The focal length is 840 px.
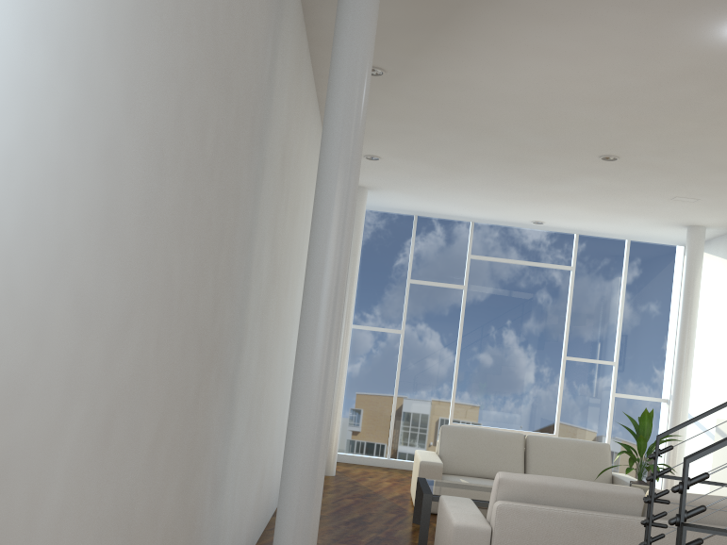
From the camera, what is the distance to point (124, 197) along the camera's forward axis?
138 centimetres

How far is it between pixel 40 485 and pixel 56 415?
10cm

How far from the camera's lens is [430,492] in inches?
179

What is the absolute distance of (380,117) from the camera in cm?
500

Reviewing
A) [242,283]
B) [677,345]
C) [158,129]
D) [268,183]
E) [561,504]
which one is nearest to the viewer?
[158,129]

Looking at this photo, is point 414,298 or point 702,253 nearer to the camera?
point 702,253

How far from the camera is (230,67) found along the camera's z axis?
2.16 m

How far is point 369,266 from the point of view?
8000 mm

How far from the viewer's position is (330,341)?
281cm

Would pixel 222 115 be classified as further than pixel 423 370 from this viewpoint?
No

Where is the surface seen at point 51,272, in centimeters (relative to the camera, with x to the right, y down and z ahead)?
(-41, 0, 110)

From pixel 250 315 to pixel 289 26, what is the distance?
112 cm

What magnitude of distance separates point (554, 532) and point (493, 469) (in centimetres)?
264

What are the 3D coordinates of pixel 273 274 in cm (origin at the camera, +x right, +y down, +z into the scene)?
(-39, 1, 360)

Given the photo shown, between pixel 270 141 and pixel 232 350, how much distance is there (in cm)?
81

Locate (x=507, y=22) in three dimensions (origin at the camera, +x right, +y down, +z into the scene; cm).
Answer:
(59, -102, 348)

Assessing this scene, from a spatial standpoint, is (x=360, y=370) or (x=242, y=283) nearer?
(x=242, y=283)

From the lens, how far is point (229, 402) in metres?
2.74

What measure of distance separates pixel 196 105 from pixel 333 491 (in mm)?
4585

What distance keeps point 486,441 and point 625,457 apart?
241 cm

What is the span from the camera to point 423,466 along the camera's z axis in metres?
5.52

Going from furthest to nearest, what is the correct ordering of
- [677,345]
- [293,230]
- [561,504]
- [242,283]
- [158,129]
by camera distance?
[677,345], [293,230], [561,504], [242,283], [158,129]

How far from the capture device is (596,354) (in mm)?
7931
